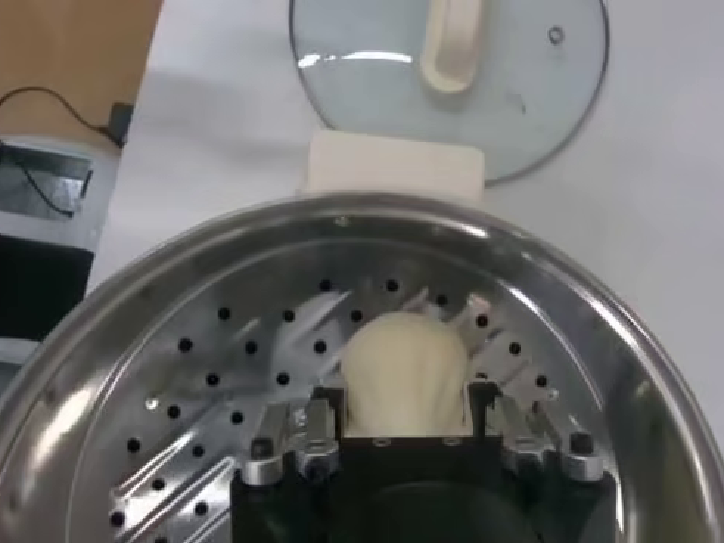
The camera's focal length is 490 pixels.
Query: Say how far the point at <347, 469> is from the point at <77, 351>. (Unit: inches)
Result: 4.8 inches
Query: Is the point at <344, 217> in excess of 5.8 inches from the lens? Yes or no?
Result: yes
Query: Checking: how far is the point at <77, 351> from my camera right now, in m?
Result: 0.196 meters
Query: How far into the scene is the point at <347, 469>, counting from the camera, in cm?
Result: 14.8 centimeters
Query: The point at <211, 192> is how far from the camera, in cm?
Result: 41.2 centimeters
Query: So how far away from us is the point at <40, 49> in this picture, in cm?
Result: 116.3 centimeters
